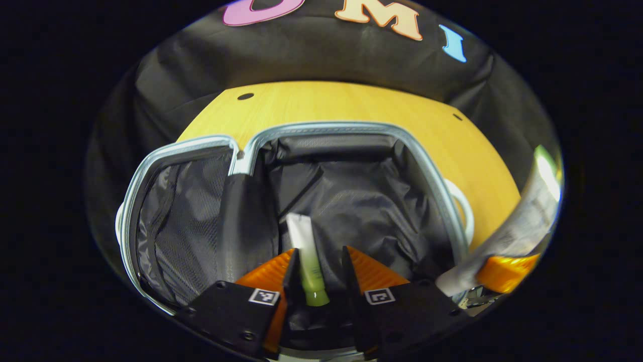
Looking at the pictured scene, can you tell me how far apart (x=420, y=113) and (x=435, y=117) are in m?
0.08

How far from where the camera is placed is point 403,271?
0.16 meters

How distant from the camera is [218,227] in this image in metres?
0.12

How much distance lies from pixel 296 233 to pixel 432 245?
0.552 feet

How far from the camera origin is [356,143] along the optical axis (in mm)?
217

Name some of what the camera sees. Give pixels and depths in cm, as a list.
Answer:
- tube (307, 256): 13.4 cm
- open suitcase (351, 201): 20.9 cm

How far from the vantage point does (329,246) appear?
175 millimetres

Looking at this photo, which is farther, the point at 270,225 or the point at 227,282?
the point at 270,225

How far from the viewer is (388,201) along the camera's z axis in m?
0.21

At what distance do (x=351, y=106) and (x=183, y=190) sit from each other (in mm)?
424

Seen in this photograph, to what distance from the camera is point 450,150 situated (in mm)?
320

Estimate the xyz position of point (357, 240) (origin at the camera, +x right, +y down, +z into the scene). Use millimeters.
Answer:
(44, 79, 181)

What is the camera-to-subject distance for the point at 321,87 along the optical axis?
1.442 ft

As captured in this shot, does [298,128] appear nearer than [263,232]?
No

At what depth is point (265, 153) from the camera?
0.20m

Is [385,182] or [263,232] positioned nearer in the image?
[263,232]

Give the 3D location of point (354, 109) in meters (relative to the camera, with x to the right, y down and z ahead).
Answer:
(0.085, -0.213, 0.366)

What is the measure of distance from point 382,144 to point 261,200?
0.18 metres
